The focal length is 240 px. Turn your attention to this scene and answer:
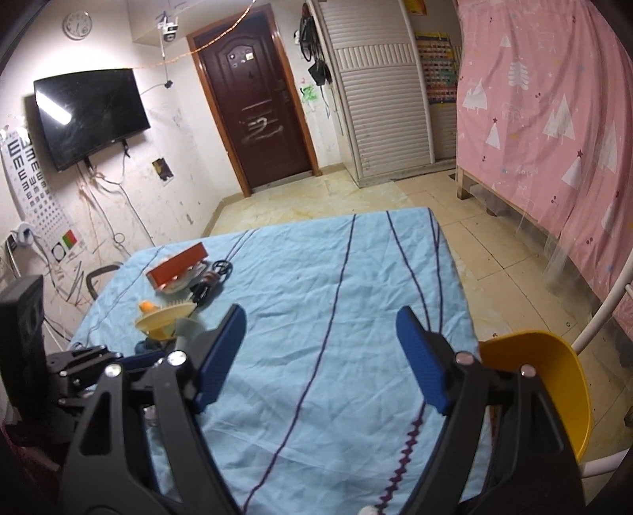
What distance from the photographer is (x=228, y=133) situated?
2293 millimetres

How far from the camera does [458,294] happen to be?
0.18m

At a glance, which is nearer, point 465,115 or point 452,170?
point 465,115

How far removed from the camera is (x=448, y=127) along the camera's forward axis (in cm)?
186.0

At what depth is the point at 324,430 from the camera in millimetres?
126

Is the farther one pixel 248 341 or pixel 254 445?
pixel 248 341

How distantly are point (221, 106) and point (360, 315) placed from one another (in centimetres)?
270.7

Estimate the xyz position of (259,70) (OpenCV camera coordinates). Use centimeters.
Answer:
(-63.8, -186.3, 198.4)

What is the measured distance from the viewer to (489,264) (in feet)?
3.58

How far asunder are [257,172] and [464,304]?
2722 mm

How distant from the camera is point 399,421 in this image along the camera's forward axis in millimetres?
119

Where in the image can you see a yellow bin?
(554, 380)

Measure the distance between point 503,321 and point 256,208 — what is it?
7.314 feet

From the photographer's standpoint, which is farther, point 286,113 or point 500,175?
point 286,113

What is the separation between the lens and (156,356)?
164 millimetres

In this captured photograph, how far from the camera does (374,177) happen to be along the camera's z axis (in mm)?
2079

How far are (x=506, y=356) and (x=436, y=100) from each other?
222.7 centimetres

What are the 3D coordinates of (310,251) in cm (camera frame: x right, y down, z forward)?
(-1.1, 0.2, 27.6)
